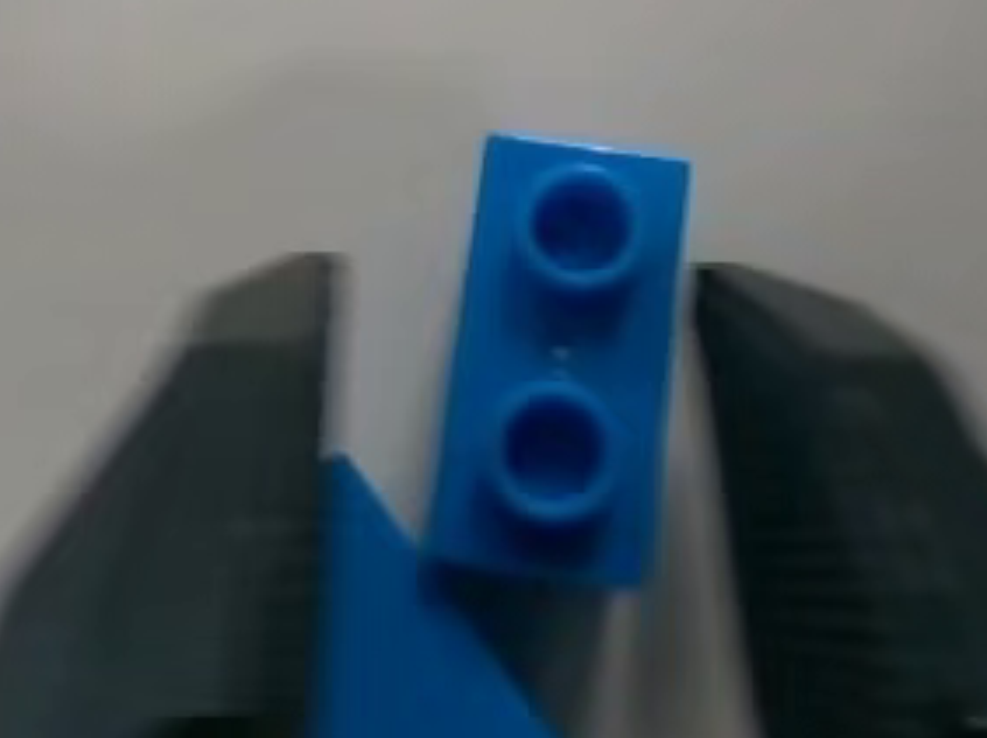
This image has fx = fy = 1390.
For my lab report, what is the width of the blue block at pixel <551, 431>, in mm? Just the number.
17
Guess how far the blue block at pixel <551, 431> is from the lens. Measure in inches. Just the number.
4.1
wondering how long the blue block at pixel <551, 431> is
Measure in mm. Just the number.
34
